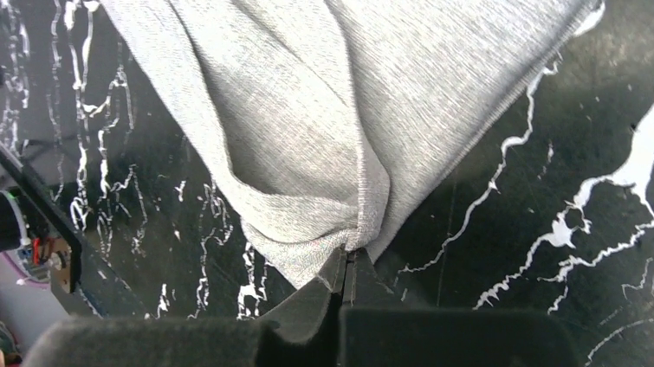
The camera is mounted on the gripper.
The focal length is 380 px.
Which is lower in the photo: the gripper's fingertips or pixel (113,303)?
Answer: pixel (113,303)
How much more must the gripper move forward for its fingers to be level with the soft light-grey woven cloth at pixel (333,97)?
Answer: 5 cm
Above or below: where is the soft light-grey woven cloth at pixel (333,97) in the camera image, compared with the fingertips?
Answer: above
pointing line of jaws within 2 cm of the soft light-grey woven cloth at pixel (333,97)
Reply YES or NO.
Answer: NO
